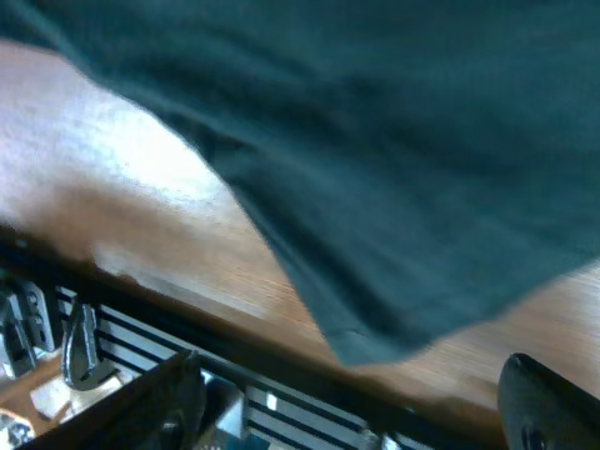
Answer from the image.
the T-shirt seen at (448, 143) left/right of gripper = Right.
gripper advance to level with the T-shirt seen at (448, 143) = 4 inches.
